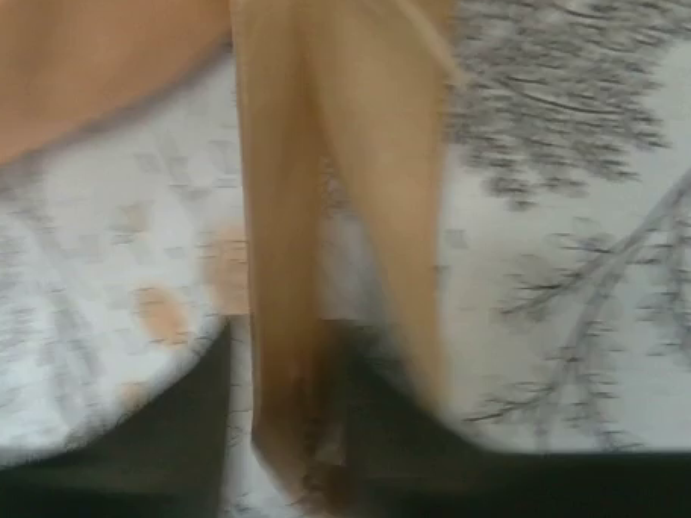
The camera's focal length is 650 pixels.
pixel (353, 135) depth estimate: 123 millimeters
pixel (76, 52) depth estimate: 108 millimeters
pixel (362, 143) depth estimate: 123 millimeters
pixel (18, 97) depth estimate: 109 millimeters
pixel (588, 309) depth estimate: 119 millimeters
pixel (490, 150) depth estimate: 119 millimeters
